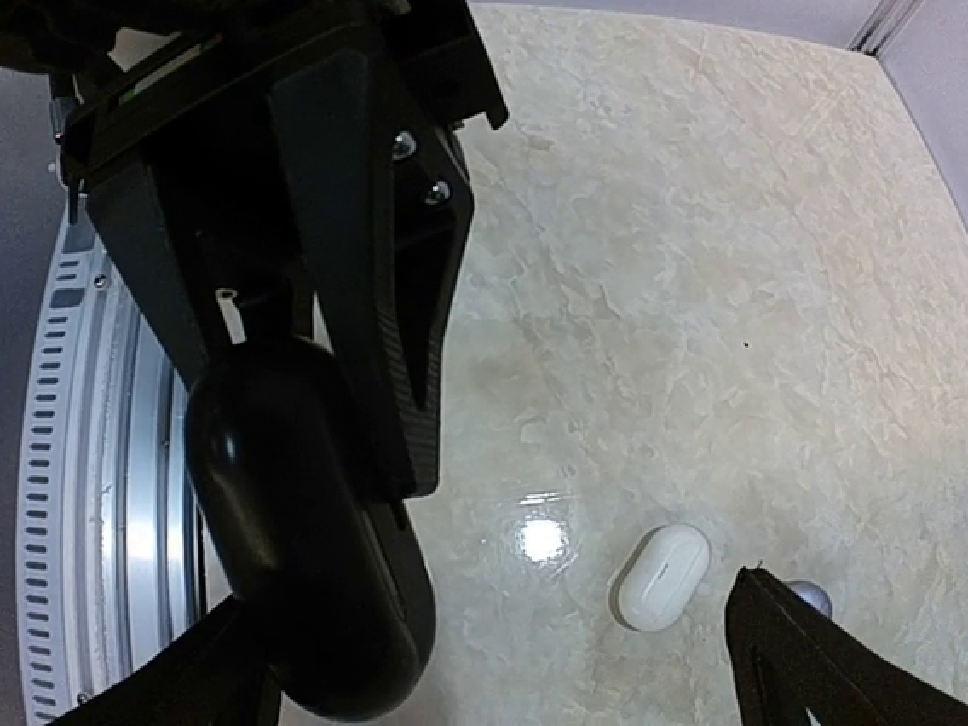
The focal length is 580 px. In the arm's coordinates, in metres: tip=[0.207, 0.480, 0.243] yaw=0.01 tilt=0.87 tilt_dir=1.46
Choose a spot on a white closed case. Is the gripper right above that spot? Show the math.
White closed case: at (658, 578)
Spot straight below the gripper: (449, 581)
Error right in the picture ≈ 0.114 m
Error up in the picture ≈ -0.003 m
Picture right, in the arm's axes = (cos(yaw), sin(yaw)) = (cos(0.01), sin(0.01)) = (1.000, 0.010)
Picture up, in the arm's axes = (-sin(yaw), cos(yaw)) = (-0.010, 1.000)
Move = error right × picture right + error up × picture up = 0.114 × (1.000, 0.010) + (-0.003) × (-0.010, 1.000) = (0.114, -0.002) m
Goal = tip + move = (0.207, 0.480) + (0.114, -0.002) = (0.321, 0.478) m
Distance to move = √(0.114² + (-0.002)²) = 0.114 m
Lined up (within 0.02 m)? 0.114 ≥ 0.02, so no
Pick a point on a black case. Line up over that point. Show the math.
Black case: at (300, 522)
Spot straight below the gripper: (449, 581)
Error right in the picture ≈ -0.033 m
Error up in the picture ≈ 0.015 m
Picture right, in the arm's axes = (cos(yaw), sin(yaw)) = (cos(0.01), sin(0.01)) = (1.000, 0.010)
Picture up, in the arm's axes = (-sin(yaw), cos(yaw)) = (-0.010, 1.000)
Move = error right × picture right + error up × picture up = -0.033 × (1.000, 0.010) + 0.015 × (-0.010, 1.000) = (-0.033, 0.015) m
Goal = tip + move = (0.207, 0.480) + (-0.033, 0.015) = (0.174, 0.495) m
Distance to move = √((-0.033)² + 0.015²) = 0.036 m
Already lined up (within 0.02 m)? 0.036 ≥ 0.02, so no
